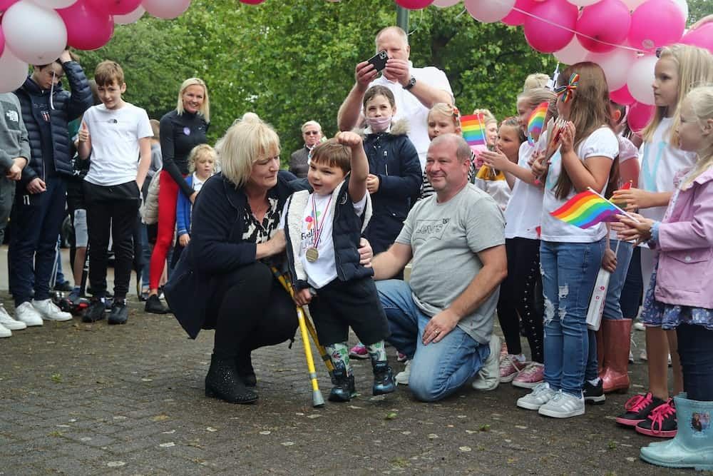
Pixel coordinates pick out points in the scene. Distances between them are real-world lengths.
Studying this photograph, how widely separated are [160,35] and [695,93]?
77.0ft

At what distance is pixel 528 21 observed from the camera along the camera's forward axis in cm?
582

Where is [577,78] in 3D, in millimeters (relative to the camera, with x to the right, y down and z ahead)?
(1251, -903, 4984)

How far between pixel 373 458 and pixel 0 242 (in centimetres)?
481

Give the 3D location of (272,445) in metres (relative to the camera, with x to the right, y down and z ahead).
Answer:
(-0.40, 0.99, 4.22)

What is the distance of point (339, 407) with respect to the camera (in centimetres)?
503

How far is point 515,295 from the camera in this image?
577 centimetres

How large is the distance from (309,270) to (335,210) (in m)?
0.37

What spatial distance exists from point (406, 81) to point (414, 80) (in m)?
0.14

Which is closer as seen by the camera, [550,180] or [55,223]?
[550,180]

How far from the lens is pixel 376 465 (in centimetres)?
397

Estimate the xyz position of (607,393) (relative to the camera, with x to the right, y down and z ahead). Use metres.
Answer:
(1.60, 0.99, 5.62)

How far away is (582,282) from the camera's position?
4949 mm

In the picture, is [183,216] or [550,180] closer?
[550,180]

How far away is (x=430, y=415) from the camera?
16.1ft

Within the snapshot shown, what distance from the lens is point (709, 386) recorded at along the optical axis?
4137 mm

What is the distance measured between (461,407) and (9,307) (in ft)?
17.0

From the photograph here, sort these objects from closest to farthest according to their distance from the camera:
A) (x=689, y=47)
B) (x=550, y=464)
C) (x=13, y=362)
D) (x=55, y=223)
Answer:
(x=550, y=464) < (x=689, y=47) < (x=13, y=362) < (x=55, y=223)

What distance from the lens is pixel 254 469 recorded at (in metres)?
3.86

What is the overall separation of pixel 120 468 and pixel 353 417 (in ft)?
4.62

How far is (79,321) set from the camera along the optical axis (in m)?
7.81

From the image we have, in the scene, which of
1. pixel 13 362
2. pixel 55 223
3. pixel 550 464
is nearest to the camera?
pixel 550 464
